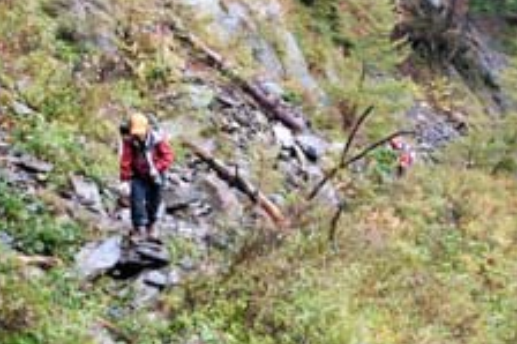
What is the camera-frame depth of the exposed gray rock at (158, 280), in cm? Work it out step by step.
Edge pixels: (142, 274), (174, 283)
Real size across the view: about 29.2 cm
Size in the image = sqrt((174 - 142)^2 + (283 - 274)^2) = 33 px
Focal length: about 690 px
Distance = focal length * real size / size in the image = 690 * 29.2 / 33 = 610.5 cm
